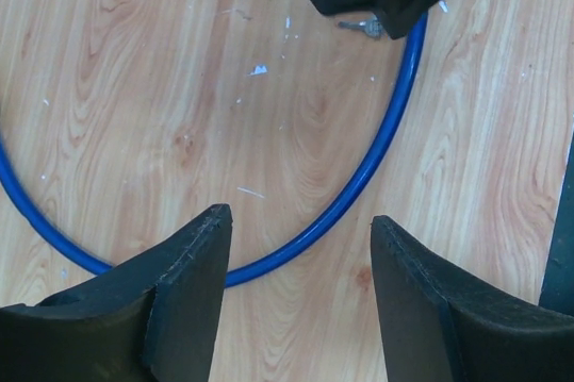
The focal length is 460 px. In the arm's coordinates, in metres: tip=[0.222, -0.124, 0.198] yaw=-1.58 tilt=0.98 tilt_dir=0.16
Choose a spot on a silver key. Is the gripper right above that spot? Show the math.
Silver key: pixel (364, 29)
Spot straight below the gripper: (366, 212)
Offset right in the image ≈ -0.001 m
Offset up in the image ≈ 0.135 m
Image right, in the arm's axes = (cos(yaw), sin(yaw)) = (cos(-1.58), sin(-1.58)) = (-0.009, -1.000)
Image up, in the arm's axes = (-sin(yaw), cos(yaw)) = (1.000, -0.009)
Move = offset right · image right + offset up · image up = -0.001 · (-0.009, -1.000) + 0.135 · (1.000, -0.009) = (0.135, 0.000) m
Goal = tip + move = (0.222, -0.124) + (0.135, 0.000) = (0.357, -0.124) m
Length of the move = √(0.135² + 0.000²) = 0.135 m
Lined up (within 0.02 m)? 0.135 ≥ 0.02, so no
